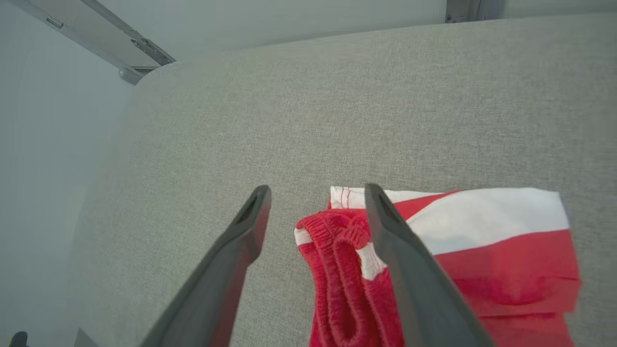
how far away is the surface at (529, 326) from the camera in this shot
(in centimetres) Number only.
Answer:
11.6
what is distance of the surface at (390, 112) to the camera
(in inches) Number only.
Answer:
9.0
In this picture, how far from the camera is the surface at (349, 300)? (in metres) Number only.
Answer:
0.149
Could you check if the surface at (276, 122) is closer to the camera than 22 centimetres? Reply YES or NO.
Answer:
NO
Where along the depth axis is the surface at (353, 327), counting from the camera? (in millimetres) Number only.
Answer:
145
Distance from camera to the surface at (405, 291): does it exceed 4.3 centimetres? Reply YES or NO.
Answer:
YES
